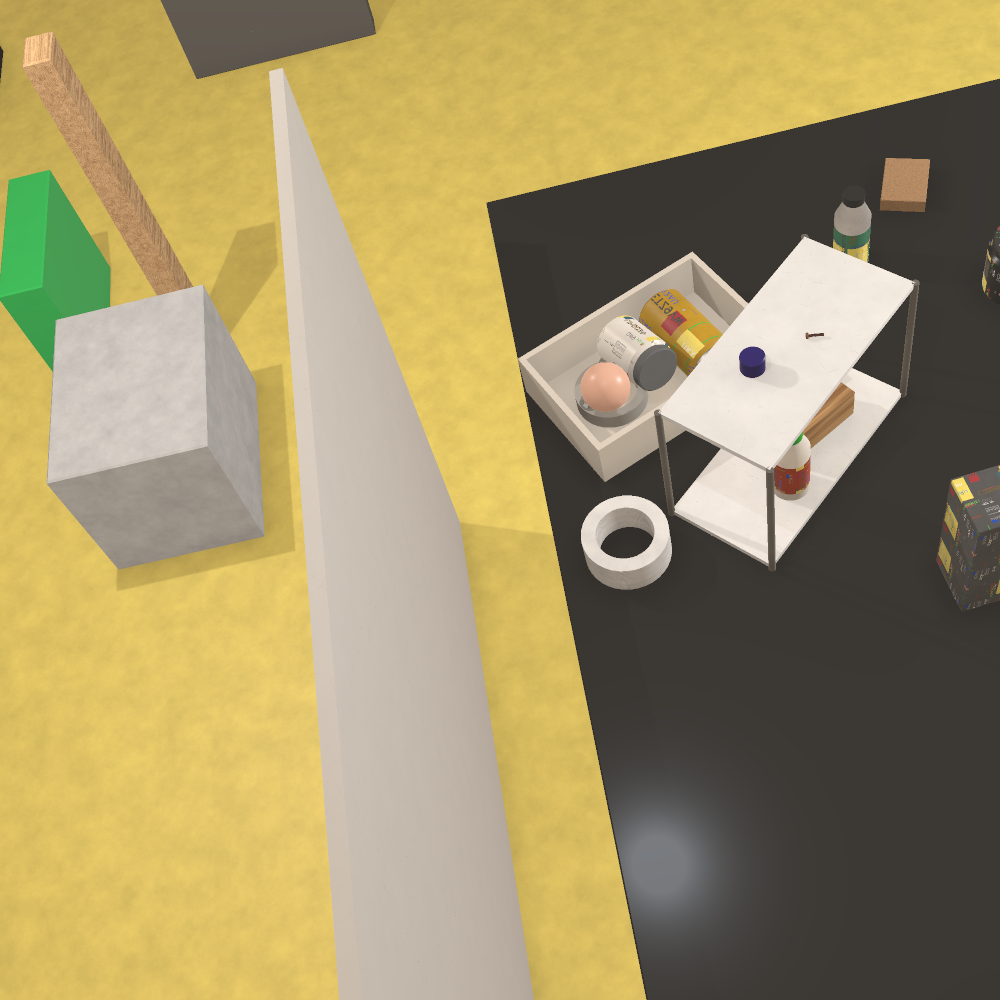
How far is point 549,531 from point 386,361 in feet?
2.312

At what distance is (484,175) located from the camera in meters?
3.484

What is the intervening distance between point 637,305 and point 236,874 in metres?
1.384

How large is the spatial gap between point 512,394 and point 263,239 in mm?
890

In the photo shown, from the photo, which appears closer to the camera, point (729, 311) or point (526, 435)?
point (729, 311)

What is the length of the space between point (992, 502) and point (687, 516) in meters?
0.404

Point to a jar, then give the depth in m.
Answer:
[680, 327], 1.841 m

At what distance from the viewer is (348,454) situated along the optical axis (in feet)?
5.658

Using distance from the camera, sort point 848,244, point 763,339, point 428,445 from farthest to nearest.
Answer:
point 428,445 → point 848,244 → point 763,339

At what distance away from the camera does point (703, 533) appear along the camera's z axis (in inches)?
68.78

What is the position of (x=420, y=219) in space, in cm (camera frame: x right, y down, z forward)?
(-20.4, -72.0, 343.9)

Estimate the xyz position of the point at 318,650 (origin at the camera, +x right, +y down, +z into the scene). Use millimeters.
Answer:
(-186, 154, 1374)

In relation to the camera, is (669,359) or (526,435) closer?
(669,359)

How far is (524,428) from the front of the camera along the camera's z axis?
3020 mm

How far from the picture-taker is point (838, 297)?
1629 millimetres

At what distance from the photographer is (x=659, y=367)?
70.73 inches

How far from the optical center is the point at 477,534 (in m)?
2.890

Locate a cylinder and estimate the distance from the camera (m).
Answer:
[752, 362], 1.571 m

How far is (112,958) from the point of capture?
2525 mm
